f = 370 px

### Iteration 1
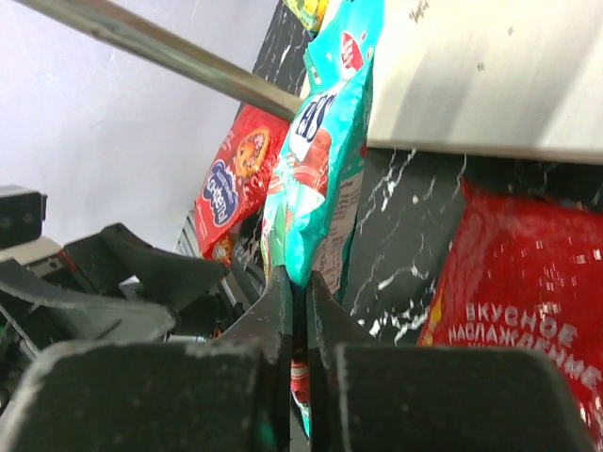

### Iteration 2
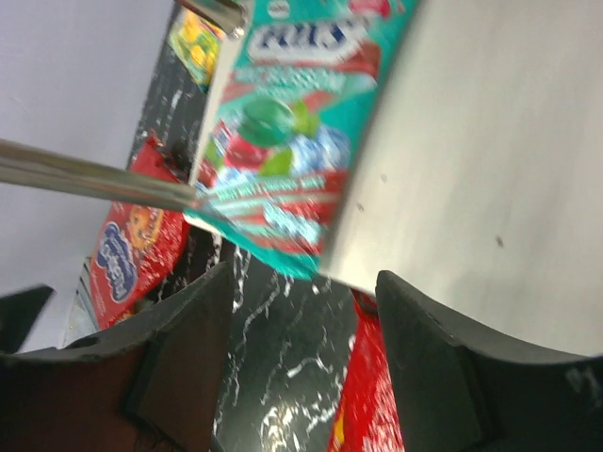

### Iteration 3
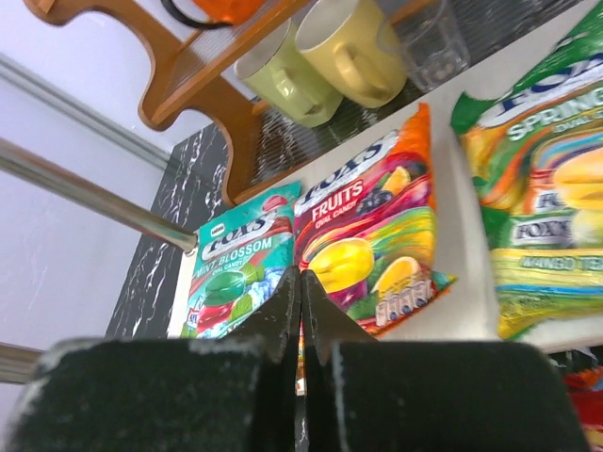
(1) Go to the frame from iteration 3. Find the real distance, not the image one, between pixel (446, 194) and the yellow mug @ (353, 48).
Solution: I get 170 millimeters.
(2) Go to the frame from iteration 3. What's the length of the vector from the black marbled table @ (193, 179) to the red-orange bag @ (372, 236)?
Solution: I'd say 538 millimeters.
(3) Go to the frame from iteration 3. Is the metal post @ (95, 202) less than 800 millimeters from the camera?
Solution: yes
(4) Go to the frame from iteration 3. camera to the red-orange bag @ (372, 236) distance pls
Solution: 201 millimeters.
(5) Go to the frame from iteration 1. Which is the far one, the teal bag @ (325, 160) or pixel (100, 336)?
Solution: pixel (100, 336)
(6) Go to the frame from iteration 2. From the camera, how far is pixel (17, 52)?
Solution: Maybe 521 millimeters.
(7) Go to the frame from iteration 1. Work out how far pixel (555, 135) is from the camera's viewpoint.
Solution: Maybe 159 millimeters.
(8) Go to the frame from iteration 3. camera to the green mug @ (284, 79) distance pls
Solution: About 353 millimeters.
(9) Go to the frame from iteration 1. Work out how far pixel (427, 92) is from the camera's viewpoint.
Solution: 223 millimeters, roughly.
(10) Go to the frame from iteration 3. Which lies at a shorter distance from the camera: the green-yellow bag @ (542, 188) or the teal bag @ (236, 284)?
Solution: The green-yellow bag is nearer the lens.
